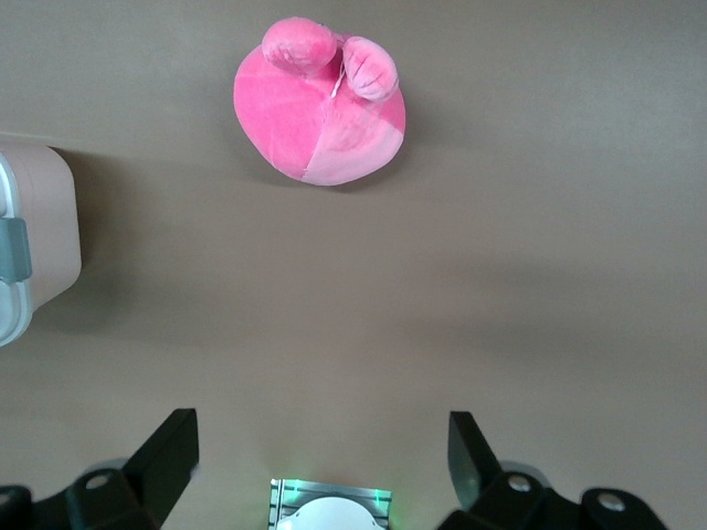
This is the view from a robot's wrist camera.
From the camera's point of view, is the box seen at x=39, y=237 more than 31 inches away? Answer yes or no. no
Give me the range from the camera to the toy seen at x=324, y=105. 15.0 inches
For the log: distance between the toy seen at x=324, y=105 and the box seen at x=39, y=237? 13.8 inches
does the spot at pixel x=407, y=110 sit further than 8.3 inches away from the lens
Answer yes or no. yes
